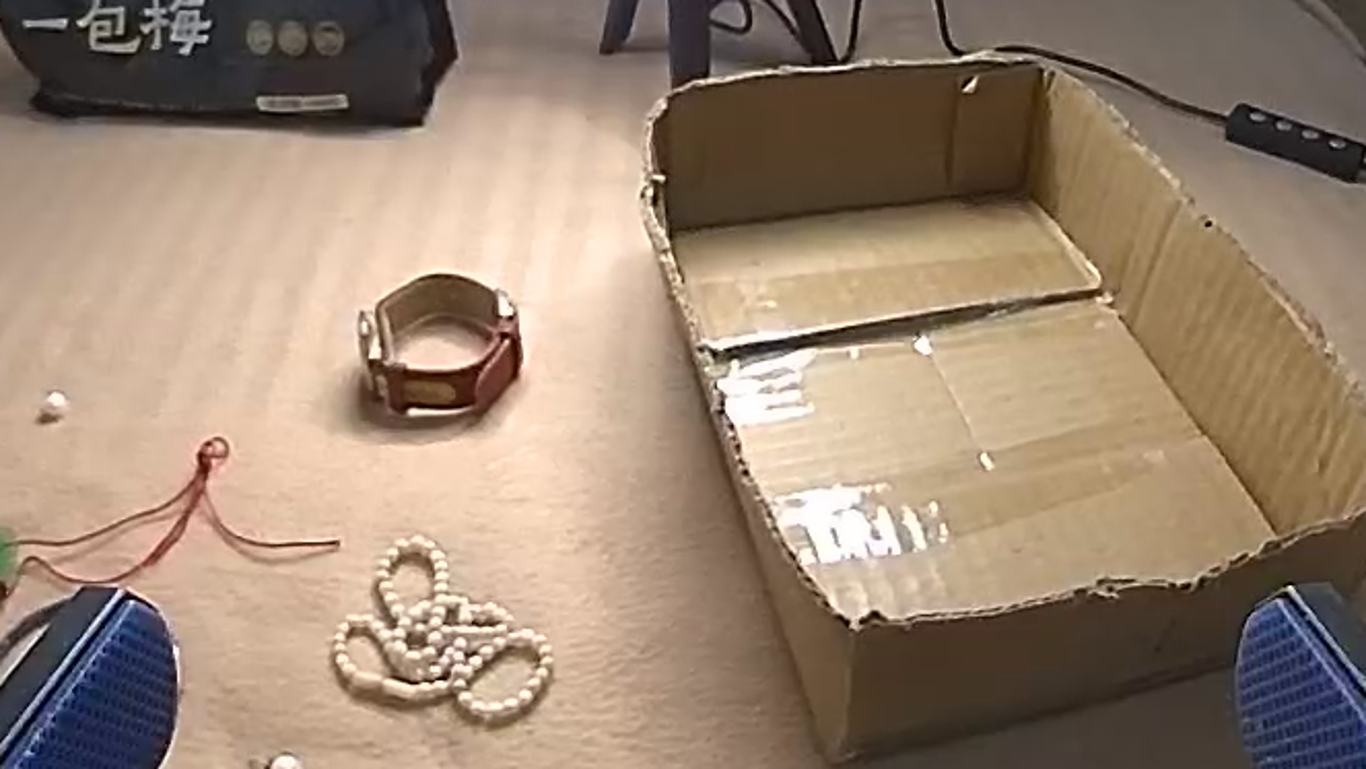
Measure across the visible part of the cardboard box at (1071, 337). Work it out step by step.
Actual span: about 18.4 cm
Opposite edges: (726, 451), (1262, 274)
Span in the image = sqrt((1262 - 726)^2 + (451 - 274)^2) = 564 px
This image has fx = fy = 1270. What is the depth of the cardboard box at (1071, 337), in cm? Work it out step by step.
Distance from the camera = focal length * actual span / span in the image = 1270 * 18.4 / 564 = 41.4 cm
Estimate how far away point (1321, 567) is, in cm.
29.4
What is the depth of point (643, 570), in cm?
36.6
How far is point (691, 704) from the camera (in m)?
0.327
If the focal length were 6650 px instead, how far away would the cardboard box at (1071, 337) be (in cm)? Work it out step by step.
Distance from the camera = focal length * actual span / span in the image = 6650 * 18.4 / 564 = 217.0 cm
